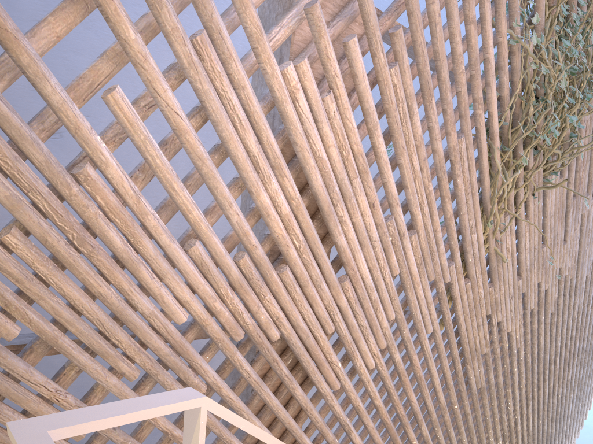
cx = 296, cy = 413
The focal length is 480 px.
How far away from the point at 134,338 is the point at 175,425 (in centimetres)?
25

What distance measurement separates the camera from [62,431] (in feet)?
0.94

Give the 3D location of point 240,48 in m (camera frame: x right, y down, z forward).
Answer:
(-0.28, -1.81, 2.37)

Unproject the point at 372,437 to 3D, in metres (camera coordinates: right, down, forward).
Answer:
(0.29, 0.10, 1.85)

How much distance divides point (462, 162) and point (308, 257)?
0.74 meters

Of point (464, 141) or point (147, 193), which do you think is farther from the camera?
point (147, 193)

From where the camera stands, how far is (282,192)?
1.07 m

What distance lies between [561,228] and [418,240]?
133 centimetres

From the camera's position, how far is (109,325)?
90cm

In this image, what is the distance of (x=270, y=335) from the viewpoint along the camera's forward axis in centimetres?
122

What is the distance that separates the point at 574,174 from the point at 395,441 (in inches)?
61.3

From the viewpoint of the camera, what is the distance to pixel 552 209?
87.6 inches

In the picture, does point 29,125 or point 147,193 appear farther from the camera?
point 147,193

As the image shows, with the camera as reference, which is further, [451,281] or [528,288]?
[528,288]

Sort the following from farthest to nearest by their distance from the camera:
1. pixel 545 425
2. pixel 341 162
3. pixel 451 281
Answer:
pixel 545 425 > pixel 451 281 > pixel 341 162

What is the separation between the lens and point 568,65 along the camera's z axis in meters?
1.79

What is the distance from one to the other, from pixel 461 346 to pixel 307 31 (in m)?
1.40

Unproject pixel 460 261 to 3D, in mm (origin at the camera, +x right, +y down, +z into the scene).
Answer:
(608, -567, 1772)

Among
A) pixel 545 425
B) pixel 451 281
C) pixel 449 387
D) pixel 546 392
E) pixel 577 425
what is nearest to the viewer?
pixel 451 281

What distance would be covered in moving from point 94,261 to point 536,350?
2.72 metres

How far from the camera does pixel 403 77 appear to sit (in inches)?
47.8

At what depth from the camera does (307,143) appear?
3.51ft

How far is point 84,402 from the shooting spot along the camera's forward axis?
99 cm
